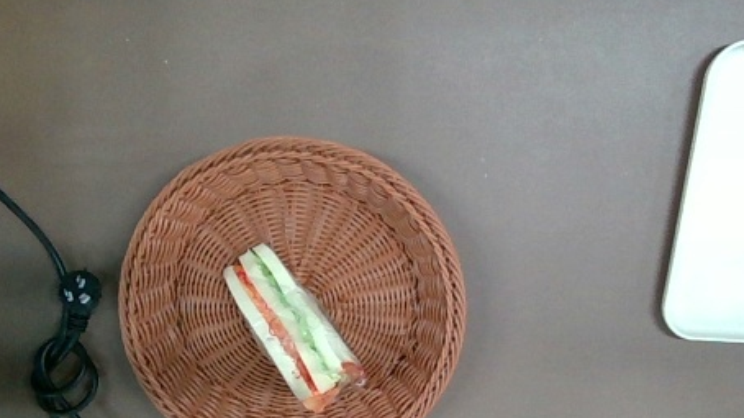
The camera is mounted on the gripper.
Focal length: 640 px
1. In a largest-first ranking, would it be wrong to place the round reddish-brown wicker basket at <182, 379> ahead of the sandwich?
No.
2. Scanned at equal distance, which of the sandwich or the round reddish-brown wicker basket at <182, 379> would fill more pixels of a time-of-flight sensor's image?
The round reddish-brown wicker basket.
